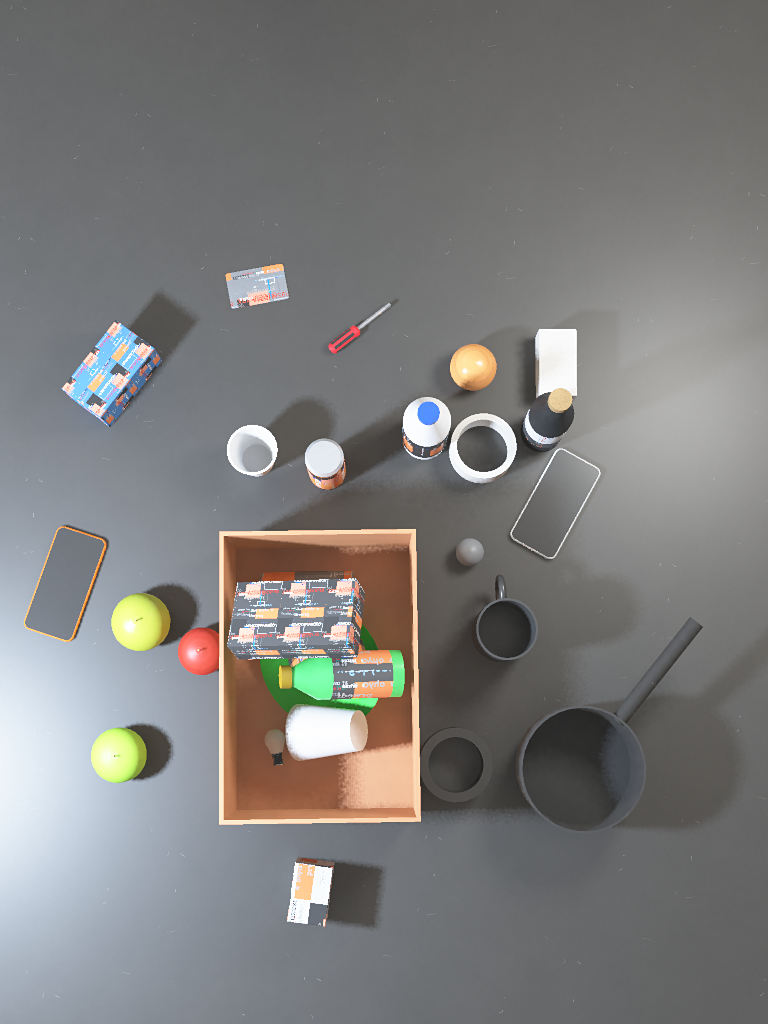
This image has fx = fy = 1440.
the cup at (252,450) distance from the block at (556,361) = 46 centimeters.
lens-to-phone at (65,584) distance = 206 centimeters.
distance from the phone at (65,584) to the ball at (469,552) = 58 centimeters.
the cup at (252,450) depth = 209 centimeters.
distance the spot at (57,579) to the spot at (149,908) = 48 centimeters.
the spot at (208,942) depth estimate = 200 centimeters.
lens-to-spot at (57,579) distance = 206 centimeters.
